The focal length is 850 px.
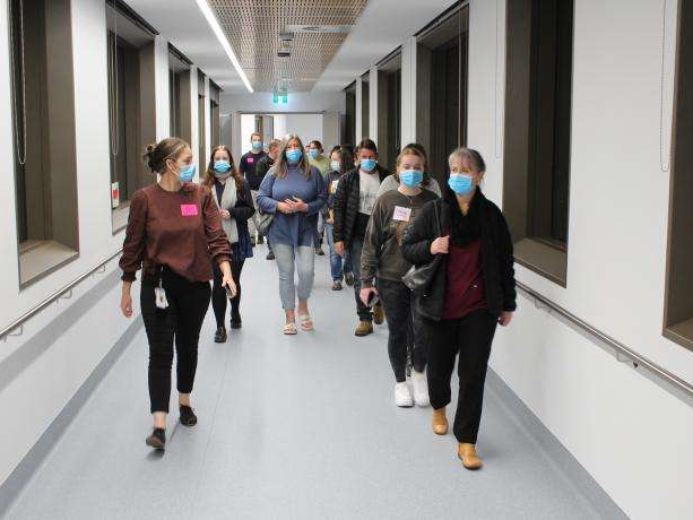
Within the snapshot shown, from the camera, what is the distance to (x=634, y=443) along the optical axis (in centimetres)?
326

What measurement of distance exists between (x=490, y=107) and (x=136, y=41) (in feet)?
14.9

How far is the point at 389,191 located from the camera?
5126mm

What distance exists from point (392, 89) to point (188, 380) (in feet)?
28.5

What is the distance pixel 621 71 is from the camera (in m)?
3.44

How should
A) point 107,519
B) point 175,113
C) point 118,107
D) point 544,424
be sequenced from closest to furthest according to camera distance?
point 107,519 < point 544,424 < point 118,107 < point 175,113

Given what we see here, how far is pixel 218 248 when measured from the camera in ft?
15.0

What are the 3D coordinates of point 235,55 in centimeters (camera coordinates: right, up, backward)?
(-158, 291, -1210)

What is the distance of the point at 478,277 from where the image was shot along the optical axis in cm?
421

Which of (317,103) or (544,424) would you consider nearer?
(544,424)

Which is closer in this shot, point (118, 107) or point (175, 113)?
point (118, 107)

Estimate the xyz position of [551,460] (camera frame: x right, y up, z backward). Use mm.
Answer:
(1052, -1032, -4344)

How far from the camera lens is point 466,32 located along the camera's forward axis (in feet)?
26.0

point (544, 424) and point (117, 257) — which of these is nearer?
point (544, 424)

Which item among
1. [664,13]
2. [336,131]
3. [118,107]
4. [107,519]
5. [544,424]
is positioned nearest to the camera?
[664,13]

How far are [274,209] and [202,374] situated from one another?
163 centimetres

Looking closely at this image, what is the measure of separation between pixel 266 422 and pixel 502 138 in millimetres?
2402

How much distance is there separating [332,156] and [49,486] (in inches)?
279

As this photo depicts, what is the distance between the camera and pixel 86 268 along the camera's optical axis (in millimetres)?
5700

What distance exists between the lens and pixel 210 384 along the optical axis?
573 cm

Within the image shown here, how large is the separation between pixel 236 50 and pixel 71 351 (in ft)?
23.3

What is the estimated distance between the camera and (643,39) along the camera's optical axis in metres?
3.20

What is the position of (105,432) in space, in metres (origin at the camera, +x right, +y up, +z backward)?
(-1.36, -0.97, -4.79)
